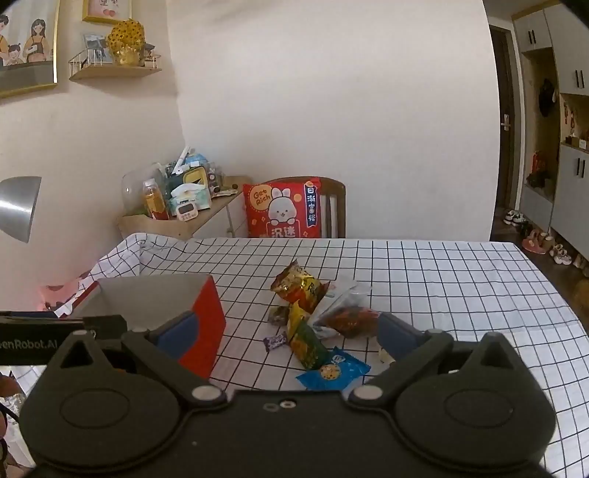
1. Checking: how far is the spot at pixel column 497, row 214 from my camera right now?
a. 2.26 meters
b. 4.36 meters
a. 2.26 meters
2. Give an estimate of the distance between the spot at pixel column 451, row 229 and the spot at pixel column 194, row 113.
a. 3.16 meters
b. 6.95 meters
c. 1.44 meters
c. 1.44 meters
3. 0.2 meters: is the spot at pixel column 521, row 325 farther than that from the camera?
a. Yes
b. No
a. Yes
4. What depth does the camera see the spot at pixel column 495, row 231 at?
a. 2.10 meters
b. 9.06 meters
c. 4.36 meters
a. 2.10 meters
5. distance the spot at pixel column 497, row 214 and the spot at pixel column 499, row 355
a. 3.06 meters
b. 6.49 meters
a. 3.06 meters
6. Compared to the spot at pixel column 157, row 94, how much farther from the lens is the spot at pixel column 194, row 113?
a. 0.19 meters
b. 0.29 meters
a. 0.19 meters
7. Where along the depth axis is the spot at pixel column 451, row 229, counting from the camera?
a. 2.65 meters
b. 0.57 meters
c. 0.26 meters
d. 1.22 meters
d. 1.22 meters
